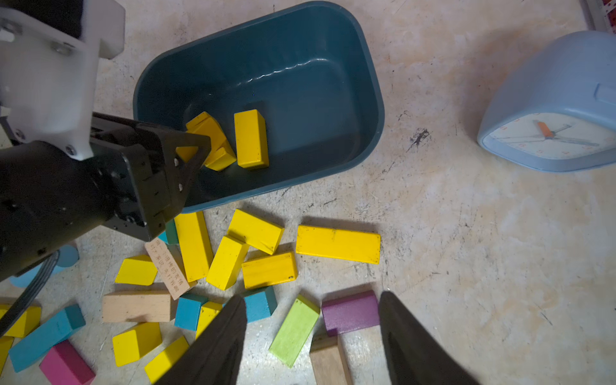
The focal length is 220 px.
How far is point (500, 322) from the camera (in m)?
0.22
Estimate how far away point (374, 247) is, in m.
0.23
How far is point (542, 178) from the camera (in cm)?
23.3
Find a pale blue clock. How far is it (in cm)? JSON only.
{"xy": [550, 110], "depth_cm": 16.2}
